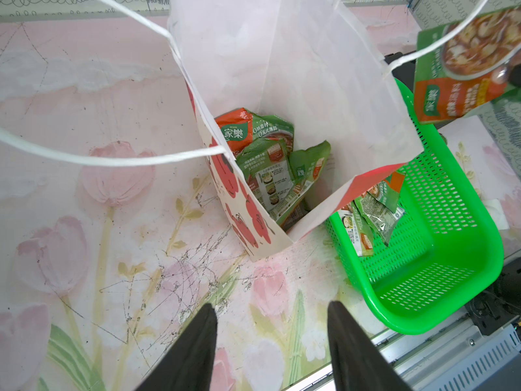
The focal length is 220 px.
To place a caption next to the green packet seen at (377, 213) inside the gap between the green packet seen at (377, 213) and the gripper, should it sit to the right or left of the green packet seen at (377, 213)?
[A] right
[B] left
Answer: [B] left
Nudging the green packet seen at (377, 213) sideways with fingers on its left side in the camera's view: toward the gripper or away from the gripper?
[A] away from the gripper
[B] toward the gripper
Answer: [A] away from the gripper
